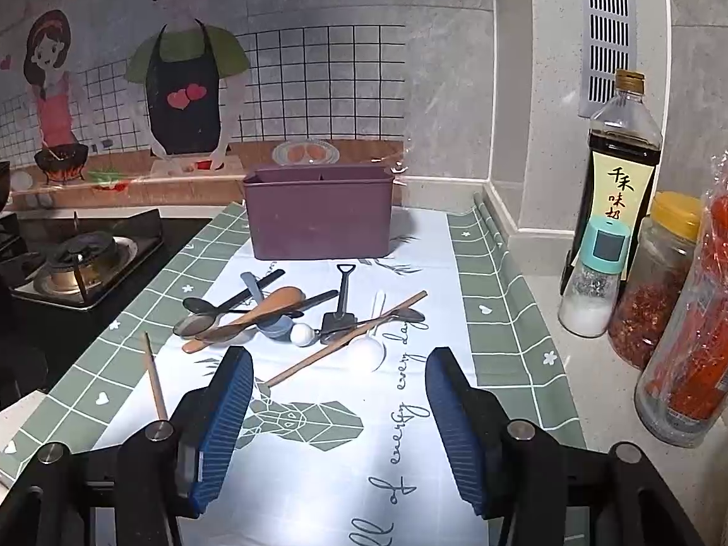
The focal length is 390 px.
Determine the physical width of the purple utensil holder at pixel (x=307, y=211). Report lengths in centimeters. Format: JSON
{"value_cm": 18}
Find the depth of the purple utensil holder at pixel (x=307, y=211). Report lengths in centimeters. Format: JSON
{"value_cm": 48}
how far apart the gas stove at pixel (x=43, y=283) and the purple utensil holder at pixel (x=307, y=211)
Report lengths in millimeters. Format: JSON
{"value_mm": 411}
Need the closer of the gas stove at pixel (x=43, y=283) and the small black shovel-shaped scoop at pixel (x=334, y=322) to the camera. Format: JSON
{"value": "small black shovel-shaped scoop"}
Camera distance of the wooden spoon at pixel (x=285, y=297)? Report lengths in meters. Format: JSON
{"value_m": 0.42}
